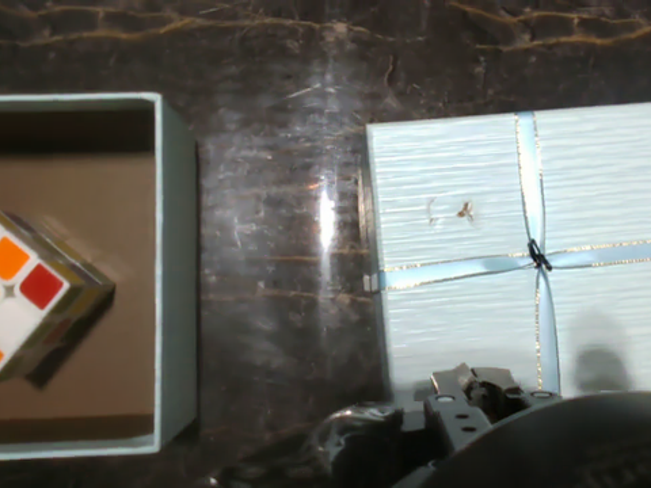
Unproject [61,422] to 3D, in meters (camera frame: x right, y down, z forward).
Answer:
(-0.131, 0.089, 0.315)

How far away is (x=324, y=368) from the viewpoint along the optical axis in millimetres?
321

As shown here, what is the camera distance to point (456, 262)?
294mm

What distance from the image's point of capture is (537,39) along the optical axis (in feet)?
1.10

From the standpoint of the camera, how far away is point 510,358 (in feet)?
0.95

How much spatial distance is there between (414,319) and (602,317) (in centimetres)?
9.2

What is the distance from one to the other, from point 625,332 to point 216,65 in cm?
25.1

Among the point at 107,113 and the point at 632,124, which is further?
the point at 632,124

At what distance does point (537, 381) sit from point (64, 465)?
23.9 centimetres

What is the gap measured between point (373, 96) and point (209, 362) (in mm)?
166

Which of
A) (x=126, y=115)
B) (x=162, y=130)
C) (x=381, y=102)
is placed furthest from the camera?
(x=381, y=102)

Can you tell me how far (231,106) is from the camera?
0.33 meters

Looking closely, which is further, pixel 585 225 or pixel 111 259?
pixel 111 259

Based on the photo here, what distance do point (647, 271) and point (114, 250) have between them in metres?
0.27

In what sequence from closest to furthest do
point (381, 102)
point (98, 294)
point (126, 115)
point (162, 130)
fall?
point (162, 130) < point (126, 115) < point (98, 294) < point (381, 102)

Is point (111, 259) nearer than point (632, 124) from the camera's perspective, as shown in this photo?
No

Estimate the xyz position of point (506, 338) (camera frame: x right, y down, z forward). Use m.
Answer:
(0.087, 0.045, 0.291)

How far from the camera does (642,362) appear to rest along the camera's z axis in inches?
11.47

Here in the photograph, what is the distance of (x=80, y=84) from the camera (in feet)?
1.10

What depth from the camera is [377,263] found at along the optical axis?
0.30m

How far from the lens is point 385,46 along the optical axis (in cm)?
33.5

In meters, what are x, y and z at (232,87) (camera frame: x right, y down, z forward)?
(-0.049, -0.084, 0.334)

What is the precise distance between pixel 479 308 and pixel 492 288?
12 mm
